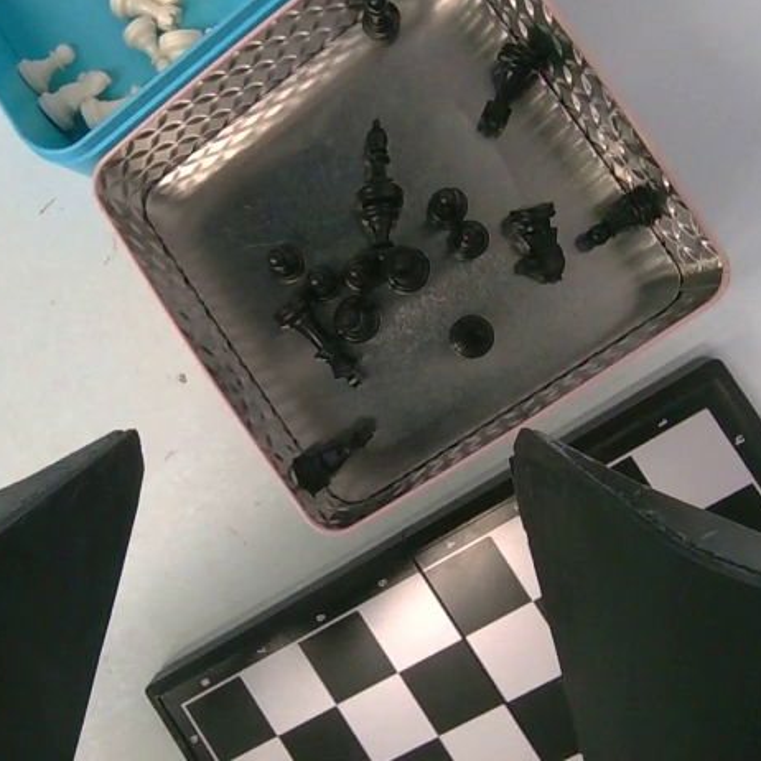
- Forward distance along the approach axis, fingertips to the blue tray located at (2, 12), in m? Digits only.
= 0.233
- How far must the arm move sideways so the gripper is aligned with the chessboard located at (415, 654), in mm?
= right 37
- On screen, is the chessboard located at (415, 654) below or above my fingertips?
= below
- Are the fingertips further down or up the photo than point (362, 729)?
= up
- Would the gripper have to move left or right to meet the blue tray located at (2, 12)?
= left
